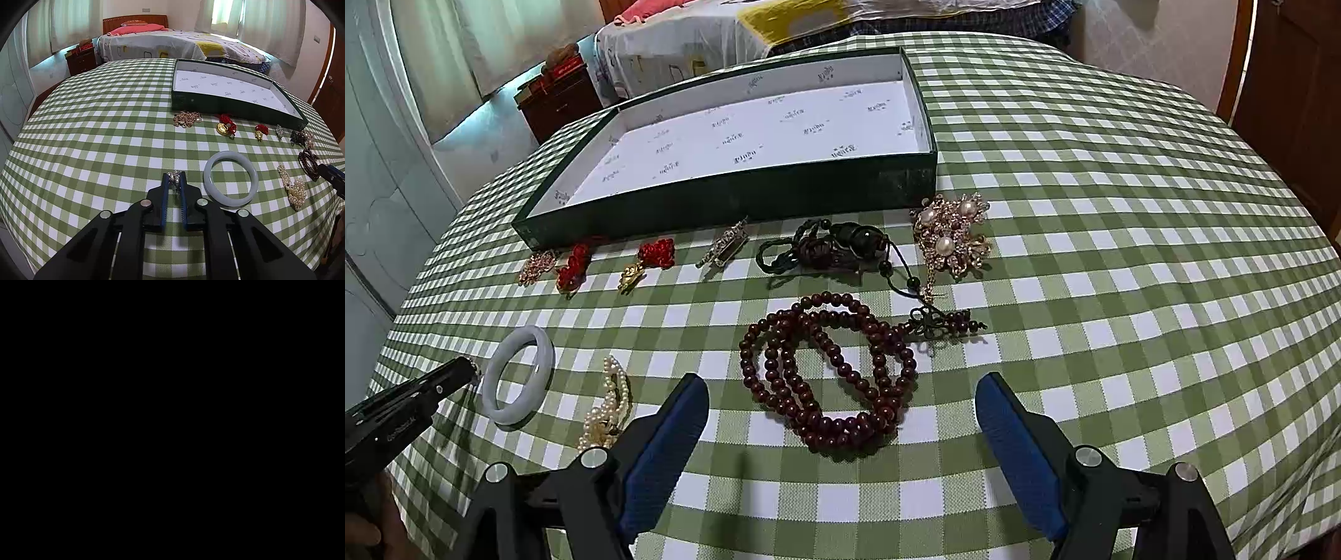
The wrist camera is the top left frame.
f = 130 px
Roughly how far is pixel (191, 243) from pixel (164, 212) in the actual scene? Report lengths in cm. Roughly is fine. 6 cm
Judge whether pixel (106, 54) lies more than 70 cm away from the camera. yes
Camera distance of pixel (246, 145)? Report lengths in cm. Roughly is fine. 18 cm
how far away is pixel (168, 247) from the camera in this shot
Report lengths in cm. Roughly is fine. 9 cm
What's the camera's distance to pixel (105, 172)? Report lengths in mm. 136 mm
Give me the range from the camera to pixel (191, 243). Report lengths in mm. 96 mm
